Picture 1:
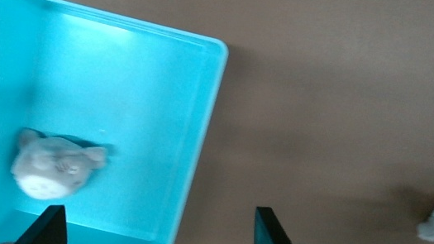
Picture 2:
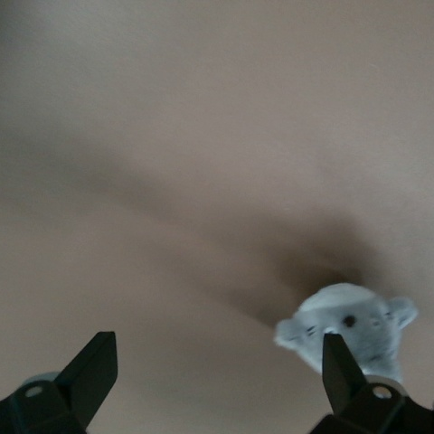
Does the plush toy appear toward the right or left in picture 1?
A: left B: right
A: left
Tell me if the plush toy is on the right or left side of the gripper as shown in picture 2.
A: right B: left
A: right
